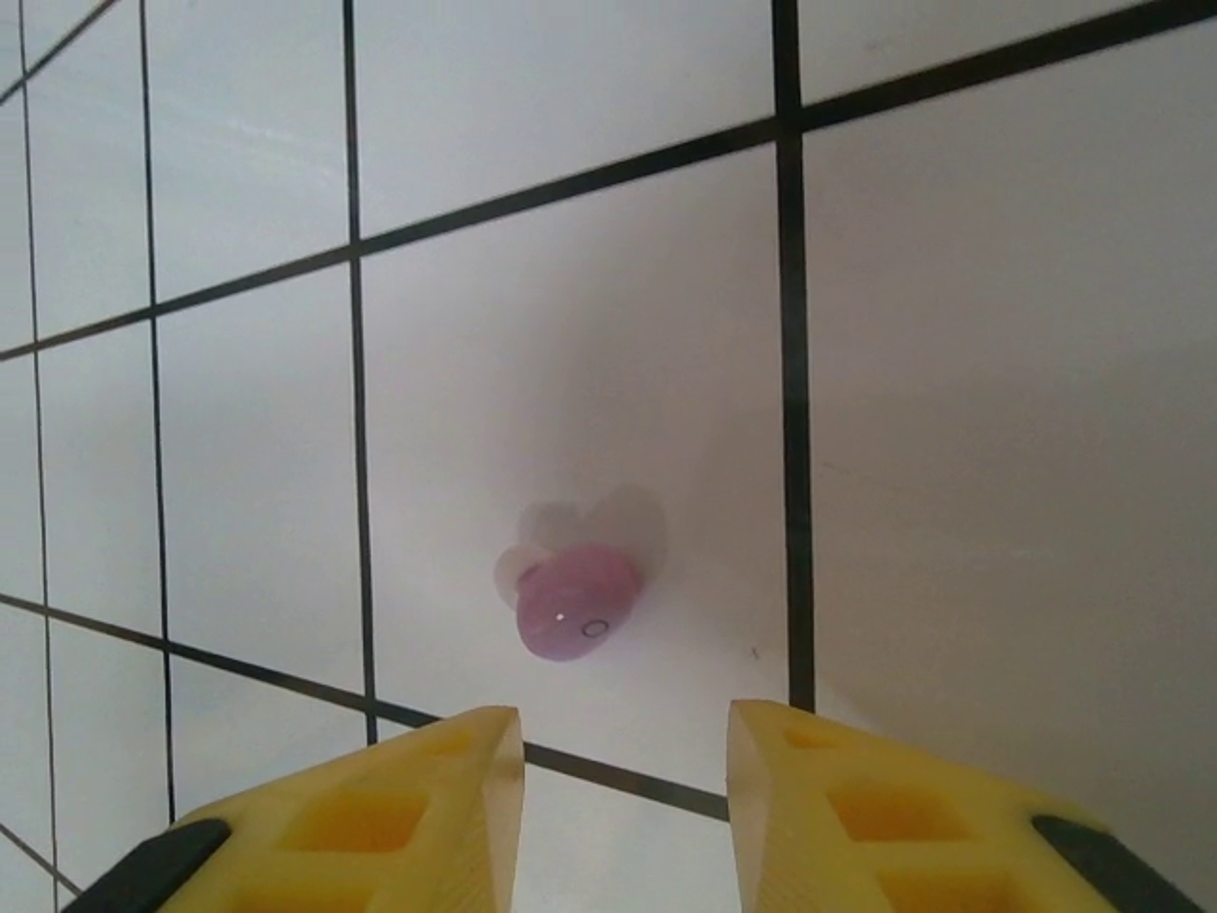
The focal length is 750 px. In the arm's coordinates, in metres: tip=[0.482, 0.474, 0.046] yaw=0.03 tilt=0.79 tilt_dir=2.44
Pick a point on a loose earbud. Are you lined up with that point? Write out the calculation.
Loose earbud: at (577, 605)
Going straight down, the gripper lands at: (725, 695)
Gap right in the picture ≈ -0.021 m
Gap up in the picture ≈ 0.014 m
Picture right, in the arm's axes = (cos(yaw), sin(yaw)) = (cos(0.03), sin(0.03)) = (1.000, 0.030)
Picture up, in the arm's axes = (-sin(yaw), cos(yaw)) = (-0.030, 1.000)
Move = gap right * picture right + gap up * picture up = -0.021 * (1.000, 0.030) + 0.014 * (-0.030, 1.000) = (-0.021, 0.013) m
Target = tip + move = (0.482, 0.474) + (-0.021, 0.013) = (0.461, 0.487) m
Distance to move = sqrt((-0.021)^2 + 0.013^2) = 0.025 m
Lined up (within 0.02 m)? 0.025 >= 0.02, so no
